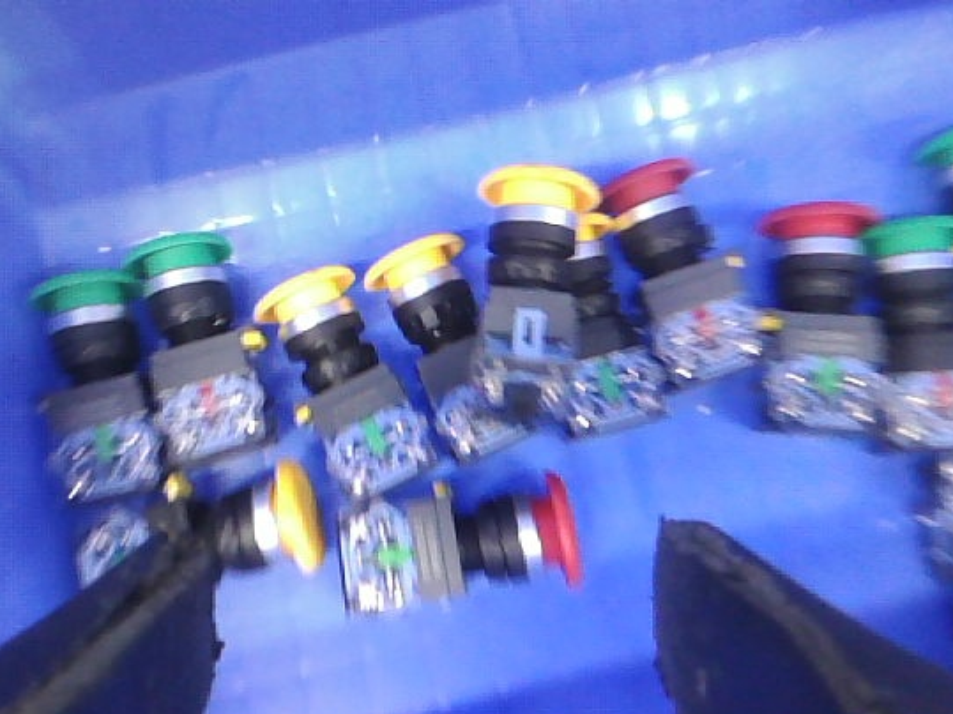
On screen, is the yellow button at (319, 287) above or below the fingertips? above
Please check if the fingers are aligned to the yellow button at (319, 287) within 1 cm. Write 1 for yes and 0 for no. 0
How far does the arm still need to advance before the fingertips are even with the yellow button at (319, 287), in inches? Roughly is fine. 7
